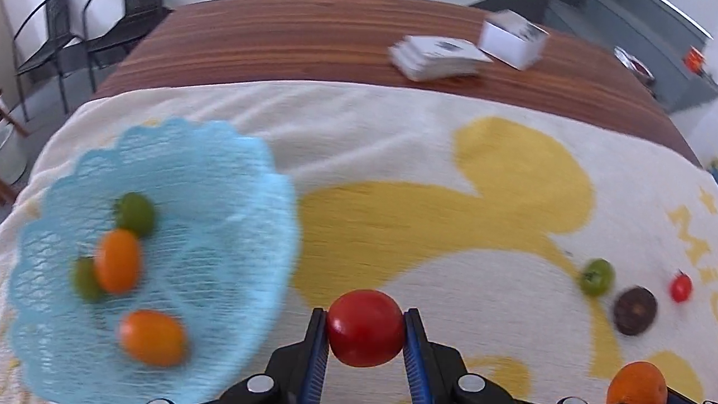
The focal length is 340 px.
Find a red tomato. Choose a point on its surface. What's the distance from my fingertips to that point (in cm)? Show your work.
Where the fingertips would meet: at (362, 323), depth ≈ 13.1 cm
Red tomato: at (365, 322), depth ≈ 10.7 cm
Ahead = object depth - fingertip depth = 10.7 - 13.1 = -2.4 cm
Right of the fingertips ≈ 0.1 cm
Down from the fingertips ≈ -0.6 cm
Straight-line distance = √(ahead² + right² + down²) = √((-2.4)² + 0.1² + (-0.6)²) = 2.5 cm
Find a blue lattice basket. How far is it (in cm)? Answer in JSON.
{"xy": [219, 257], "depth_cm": 22.0}
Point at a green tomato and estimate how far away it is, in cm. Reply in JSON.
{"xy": [86, 285], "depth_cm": 17.7}
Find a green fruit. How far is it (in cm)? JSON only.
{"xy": [135, 212], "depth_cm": 20.4}
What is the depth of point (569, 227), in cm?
25.9
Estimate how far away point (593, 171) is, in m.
0.303
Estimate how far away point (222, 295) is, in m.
0.205
